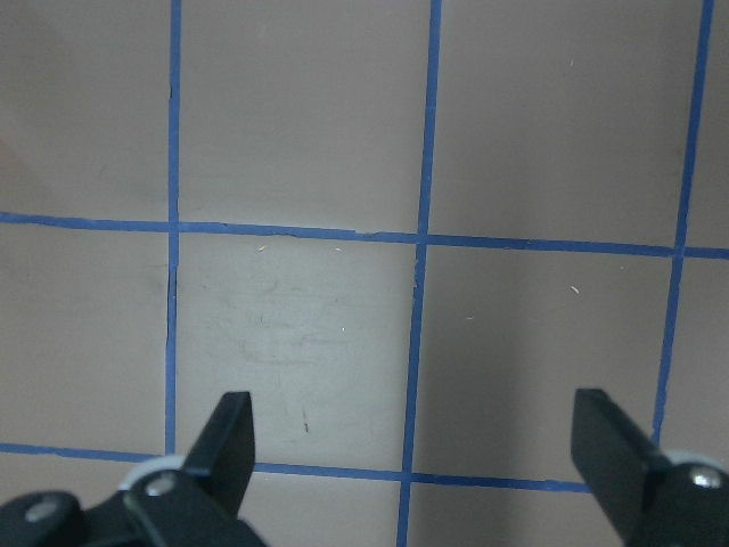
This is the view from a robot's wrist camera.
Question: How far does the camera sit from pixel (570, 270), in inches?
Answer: 19.8 inches

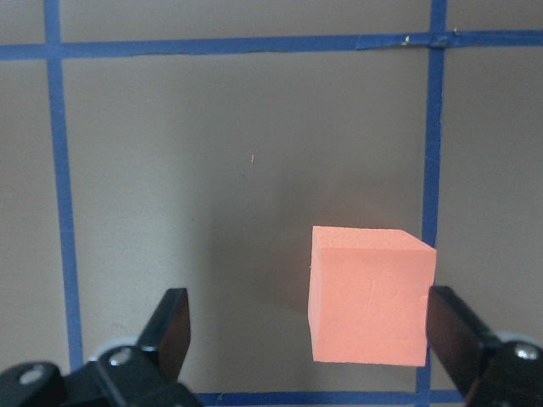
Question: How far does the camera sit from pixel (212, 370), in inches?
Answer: 10.8 inches

